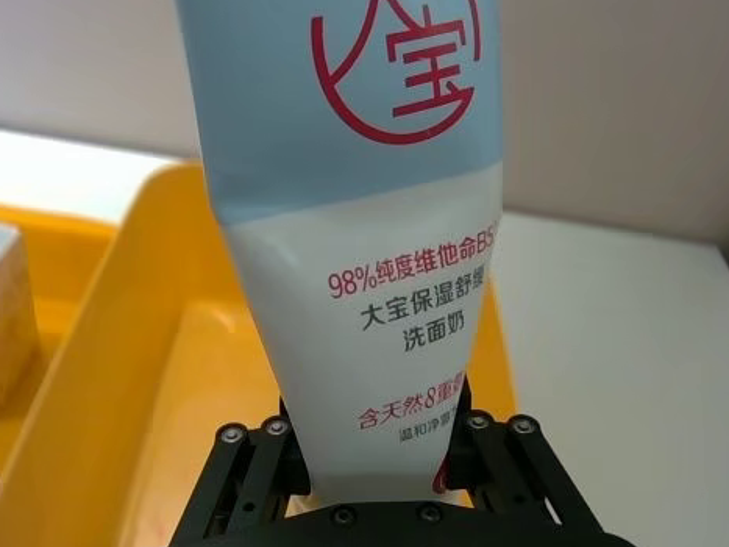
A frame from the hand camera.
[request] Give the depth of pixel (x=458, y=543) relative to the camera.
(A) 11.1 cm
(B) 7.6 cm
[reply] A
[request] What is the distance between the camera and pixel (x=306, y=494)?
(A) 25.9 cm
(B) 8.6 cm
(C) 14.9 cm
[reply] C
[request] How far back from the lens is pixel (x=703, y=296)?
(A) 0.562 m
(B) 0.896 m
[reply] A
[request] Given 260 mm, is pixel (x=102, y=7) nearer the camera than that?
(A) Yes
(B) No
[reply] B
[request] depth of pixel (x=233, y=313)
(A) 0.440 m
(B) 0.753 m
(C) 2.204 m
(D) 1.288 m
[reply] A
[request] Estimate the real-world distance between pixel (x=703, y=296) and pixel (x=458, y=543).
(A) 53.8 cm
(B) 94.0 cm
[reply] A
